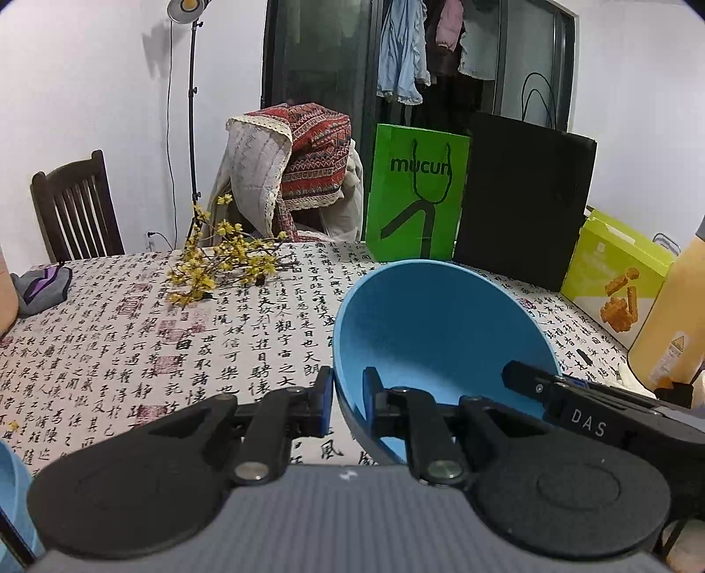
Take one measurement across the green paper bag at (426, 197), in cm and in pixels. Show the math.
Real span ≈ 19.6 cm
Endpoints: (370, 191), (461, 202)
Span in pixels = √((461 − 370)² + (202 − 191)²) = 92 px
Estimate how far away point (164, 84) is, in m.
1.403
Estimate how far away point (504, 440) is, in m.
0.067
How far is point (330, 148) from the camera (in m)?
1.121
